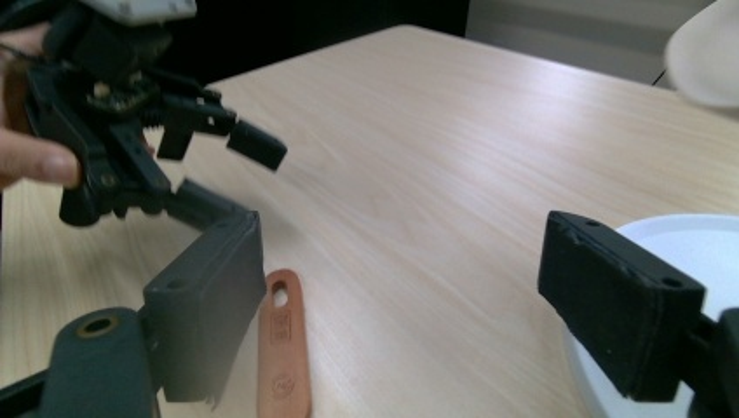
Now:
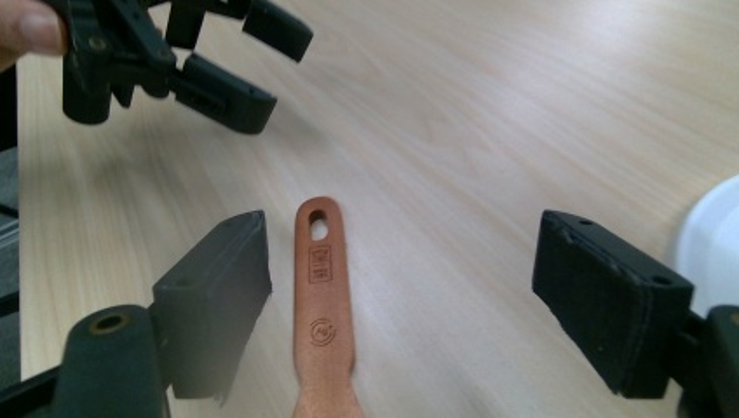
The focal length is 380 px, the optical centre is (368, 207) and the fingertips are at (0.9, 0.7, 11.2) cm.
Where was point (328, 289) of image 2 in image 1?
[287, 349]
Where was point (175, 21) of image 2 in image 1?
[166, 141]
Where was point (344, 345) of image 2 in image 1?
[301, 396]
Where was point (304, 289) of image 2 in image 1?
[266, 350]
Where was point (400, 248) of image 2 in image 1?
[350, 309]
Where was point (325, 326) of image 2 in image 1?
[284, 381]
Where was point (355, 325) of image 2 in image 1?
[311, 379]
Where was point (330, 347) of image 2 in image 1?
[289, 399]
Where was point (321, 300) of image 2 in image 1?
[281, 358]
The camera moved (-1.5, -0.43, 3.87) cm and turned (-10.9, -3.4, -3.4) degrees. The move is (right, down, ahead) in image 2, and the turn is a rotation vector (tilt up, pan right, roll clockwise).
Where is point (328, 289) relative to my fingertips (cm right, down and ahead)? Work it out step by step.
In image 1: (287, 349)
Lens distortion: small
Without the rotation = (287, 349) rotated by (10.9, 3.4, 3.4) degrees = (308, 266)
Parallax in y = 266 - 289 = -23 px
Pixels from centre = 266 - 207 = 59 px
Depth = (focal length * move down - pixels from centre * move ahead) / parallax = (380 * (-0.43) - 59 * 3.87) / (-23) = (-163.4 - 228.33) / (-23) = -391.73 / (-23) = 17.0 cm
Right of the camera = (x - centre x) * depth / focal length = (328 - 368) * 17.0 / 380 = -1.8 cm
Down from the camera = (y - centre y) * depth / focal length = (289 - 207) * 17.0 / 380 = 3.7 cm
Offset = (right, down, depth) - fingertips = (-1.8, 3.7, 17.0) - (0.9, 0.7, 11.2) = (-2.7, 3.0, 5.8) cm
If I closed now, would that point be between the fingertips? no
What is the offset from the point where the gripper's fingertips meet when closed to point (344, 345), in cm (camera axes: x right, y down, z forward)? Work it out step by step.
In image 1: (301, 396)
Lens distortion: small
Without the rotation = (301, 396) rotated by (10.9, 3.4, 3.4) degrees = (320, 308)
Parallax in y = 308 - 345 = -37 px
Pixels from centre = 308 - 207 = 101 px
Depth = (focal length * move down - pixels from centre * move ahead) / parallax = (380 * (-0.43) - 101 * 3.87) / (-37) = (-163.4 - 390.87) / (-37) = -554.27 / (-37) = 15.0 cm
Right of the camera = (x - centre x) * depth / focal length = (344 - 368) * 15.0 / 380 = -0.9 cm
Down from the camera = (y - centre y) * depth / focal length = (345 - 207) * 15.0 / 380 = 5.4 cm
Offset = (right, down, depth) - fingertips = (-0.9, 5.4, 15.0) - (0.9, 0.7, 11.2) = (-1.8, 4.7, 3.8) cm
If I closed now, would that point be between the fingertips? no
